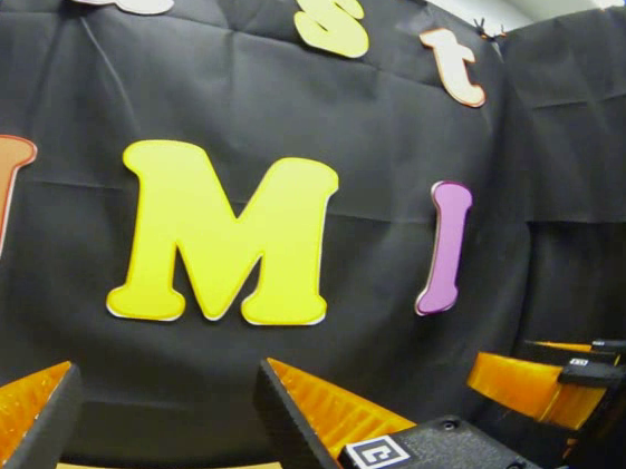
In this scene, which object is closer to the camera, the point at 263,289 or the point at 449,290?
the point at 263,289

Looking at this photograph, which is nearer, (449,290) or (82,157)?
(82,157)

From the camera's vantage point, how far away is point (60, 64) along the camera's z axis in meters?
0.39

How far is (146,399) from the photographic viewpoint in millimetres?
417

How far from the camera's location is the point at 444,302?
2.343 ft

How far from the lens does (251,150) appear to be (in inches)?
20.84

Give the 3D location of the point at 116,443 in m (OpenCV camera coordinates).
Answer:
(-0.252, 0.369, 0.390)

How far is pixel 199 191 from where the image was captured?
0.48 m

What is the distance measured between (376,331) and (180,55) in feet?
2.08

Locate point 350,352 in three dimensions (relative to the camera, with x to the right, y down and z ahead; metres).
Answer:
(0.079, 0.228, 0.596)

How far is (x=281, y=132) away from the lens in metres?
0.56

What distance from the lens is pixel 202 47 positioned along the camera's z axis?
507 mm

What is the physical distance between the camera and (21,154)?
35.8 cm

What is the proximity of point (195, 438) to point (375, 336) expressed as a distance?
359 mm

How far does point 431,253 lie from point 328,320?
276 millimetres

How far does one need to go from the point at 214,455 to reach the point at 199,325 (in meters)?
0.27

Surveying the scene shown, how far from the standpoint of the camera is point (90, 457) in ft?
1.22

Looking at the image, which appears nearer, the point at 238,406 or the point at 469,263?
the point at 238,406

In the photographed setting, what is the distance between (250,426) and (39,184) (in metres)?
0.54

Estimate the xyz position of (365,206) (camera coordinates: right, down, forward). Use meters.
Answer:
(0.095, -0.053, 0.627)

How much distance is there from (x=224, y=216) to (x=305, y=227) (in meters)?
0.13
